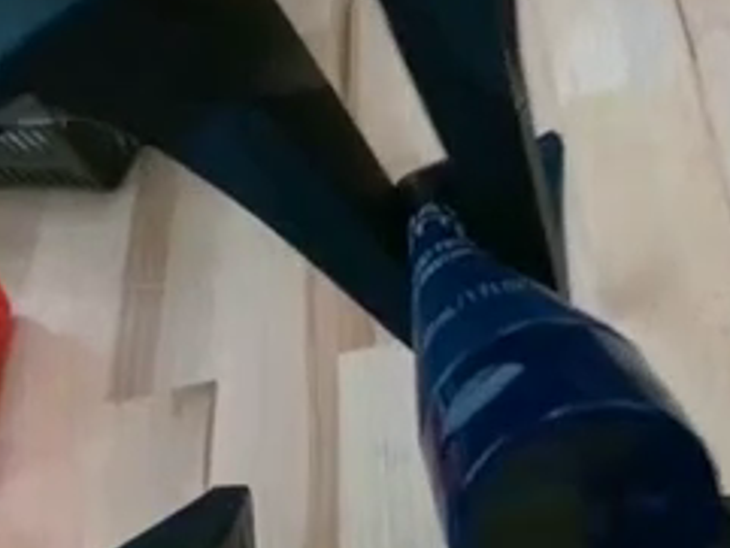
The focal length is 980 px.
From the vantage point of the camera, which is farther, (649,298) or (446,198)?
(649,298)

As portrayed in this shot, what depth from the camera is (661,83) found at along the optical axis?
355mm

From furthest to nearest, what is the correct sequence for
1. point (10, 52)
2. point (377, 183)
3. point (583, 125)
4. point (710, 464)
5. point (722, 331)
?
point (583, 125)
point (722, 331)
point (377, 183)
point (10, 52)
point (710, 464)

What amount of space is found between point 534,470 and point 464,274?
34 mm

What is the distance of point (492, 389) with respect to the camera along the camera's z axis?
0.322 feet

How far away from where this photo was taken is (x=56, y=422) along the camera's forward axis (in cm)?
34.5

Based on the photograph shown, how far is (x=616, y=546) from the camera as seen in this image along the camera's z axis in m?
0.09

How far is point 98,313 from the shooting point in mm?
372

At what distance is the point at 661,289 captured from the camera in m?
0.30

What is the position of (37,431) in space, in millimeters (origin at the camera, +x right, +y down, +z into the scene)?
(-115, 56, 344)

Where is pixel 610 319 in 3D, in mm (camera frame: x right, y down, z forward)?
(75, 14, 299)

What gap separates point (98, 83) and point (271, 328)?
22.0 cm

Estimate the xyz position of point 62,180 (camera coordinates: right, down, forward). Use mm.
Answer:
(-127, -39, 419)

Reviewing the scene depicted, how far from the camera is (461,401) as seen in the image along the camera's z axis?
3.96 inches

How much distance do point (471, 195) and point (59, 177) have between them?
12.59 inches

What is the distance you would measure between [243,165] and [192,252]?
0.25 m

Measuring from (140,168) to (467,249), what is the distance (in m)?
0.31

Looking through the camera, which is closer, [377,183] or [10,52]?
[10,52]

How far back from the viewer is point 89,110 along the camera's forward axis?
0.13 m

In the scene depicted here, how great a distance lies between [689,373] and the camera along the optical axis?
279mm

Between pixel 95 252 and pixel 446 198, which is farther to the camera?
pixel 95 252

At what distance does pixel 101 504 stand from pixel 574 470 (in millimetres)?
256

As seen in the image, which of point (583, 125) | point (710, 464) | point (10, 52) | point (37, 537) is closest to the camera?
point (710, 464)
